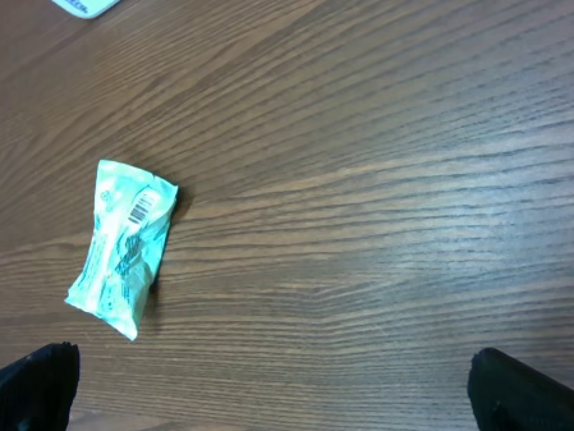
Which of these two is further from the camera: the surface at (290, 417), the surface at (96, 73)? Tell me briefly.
Probably the surface at (96, 73).
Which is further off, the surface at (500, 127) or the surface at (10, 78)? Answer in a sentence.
The surface at (10, 78) is farther.
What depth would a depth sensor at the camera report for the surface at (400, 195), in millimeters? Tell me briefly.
Maybe 250 millimeters.
